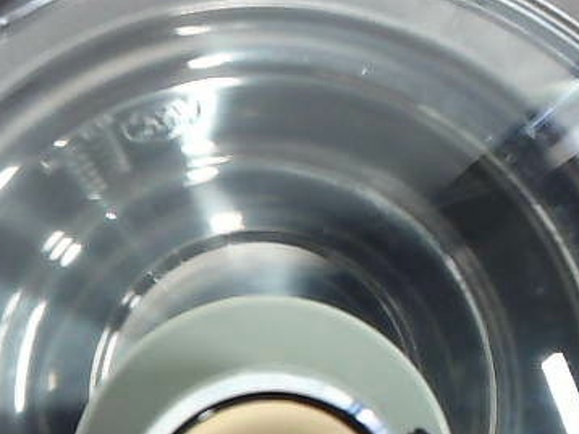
(1) What's the camera depth reading for pixel (138, 130)?
(a) 22 centimeters
(b) 37 centimeters
(c) 62 centimeters
Solution: a
(2) What's the camera depth reading for pixel (573, 131)?
(a) 30 centimeters
(b) 47 centimeters
(c) 19 centimeters
(d) 74 centimeters
Solution: c
(3) What's the camera depth reading for pixel (562, 300)?
(a) 22 centimeters
(b) 48 centimeters
(c) 11 centimeters
Solution: a
(4) What's the camera depth reading for pixel (353, 235)?
(a) 17 centimeters
(b) 29 centimeters
Solution: b
(5) What's the camera depth reading for pixel (528, 263)?
(a) 10 centimeters
(b) 15 centimeters
(c) 36 centimeters
(d) 23 centimeters
Solution: d
